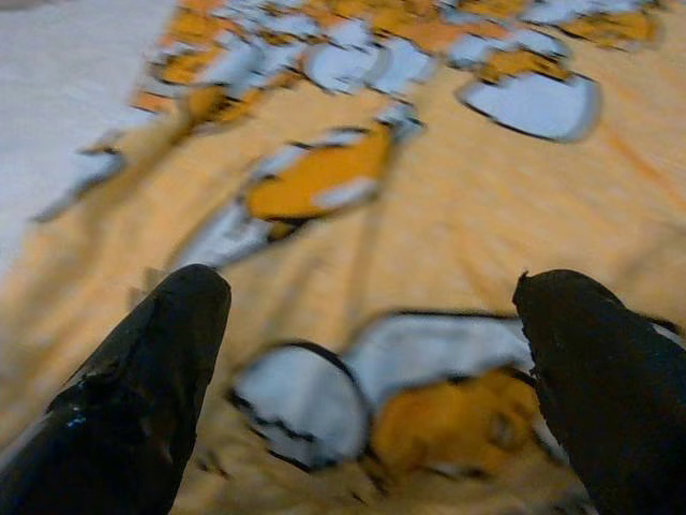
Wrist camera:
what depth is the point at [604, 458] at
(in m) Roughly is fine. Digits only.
0.07
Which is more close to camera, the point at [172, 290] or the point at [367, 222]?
point at [172, 290]
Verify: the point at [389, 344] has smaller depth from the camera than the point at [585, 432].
no
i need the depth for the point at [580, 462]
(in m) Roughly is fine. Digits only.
0.08
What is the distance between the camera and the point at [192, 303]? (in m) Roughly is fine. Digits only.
0.08
